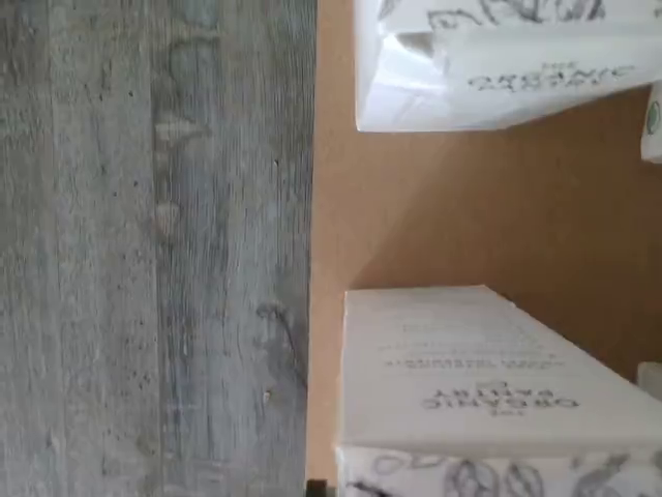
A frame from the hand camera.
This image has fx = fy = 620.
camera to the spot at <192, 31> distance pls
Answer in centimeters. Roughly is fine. ~34 centimeters
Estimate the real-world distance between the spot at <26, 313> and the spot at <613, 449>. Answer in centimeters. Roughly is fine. ~34 centimeters
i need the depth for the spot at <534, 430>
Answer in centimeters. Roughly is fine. ~11 centimeters
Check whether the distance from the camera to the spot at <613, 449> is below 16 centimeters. yep
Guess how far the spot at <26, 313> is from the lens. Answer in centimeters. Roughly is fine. ~36 centimeters
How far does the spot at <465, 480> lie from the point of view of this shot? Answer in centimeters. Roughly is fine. ~10 centimeters
